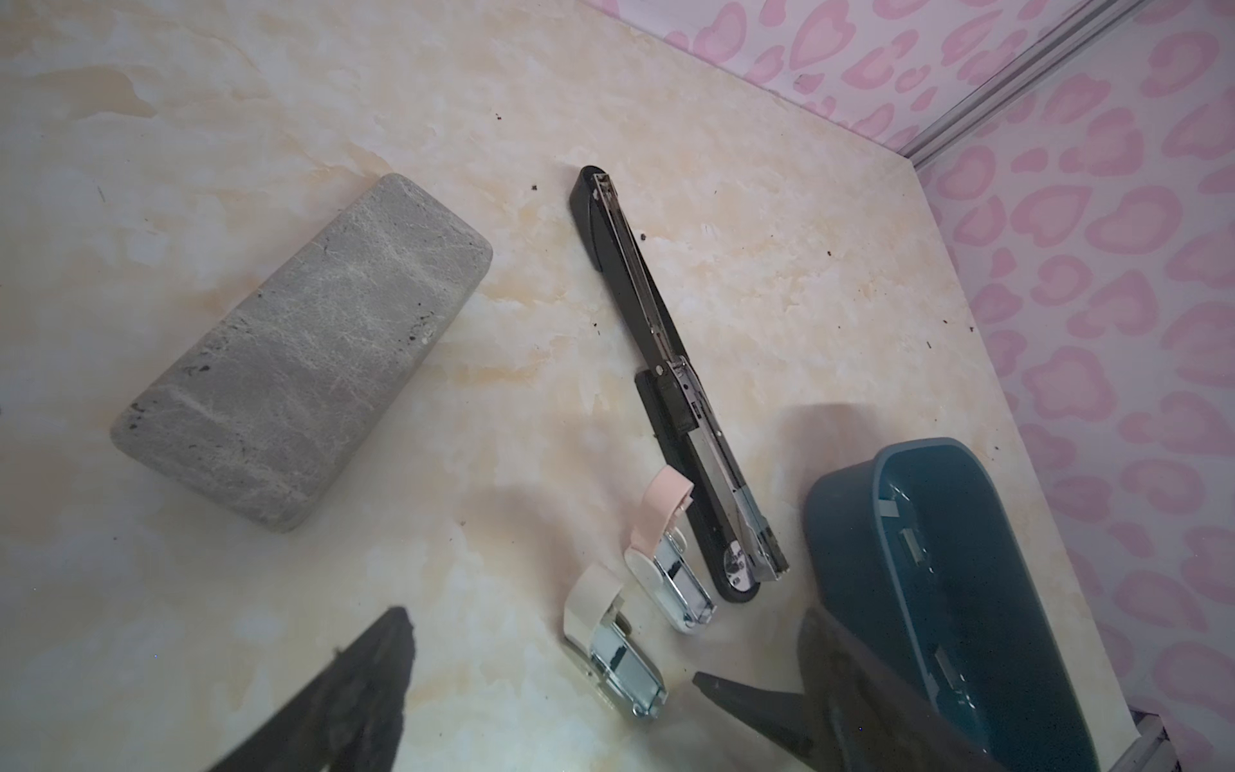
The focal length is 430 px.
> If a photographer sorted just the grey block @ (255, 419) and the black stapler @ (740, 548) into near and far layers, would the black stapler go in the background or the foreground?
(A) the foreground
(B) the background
(B)
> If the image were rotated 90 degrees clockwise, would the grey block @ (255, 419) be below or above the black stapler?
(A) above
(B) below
(A)
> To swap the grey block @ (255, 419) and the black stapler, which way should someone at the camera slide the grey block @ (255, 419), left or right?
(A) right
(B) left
(A)
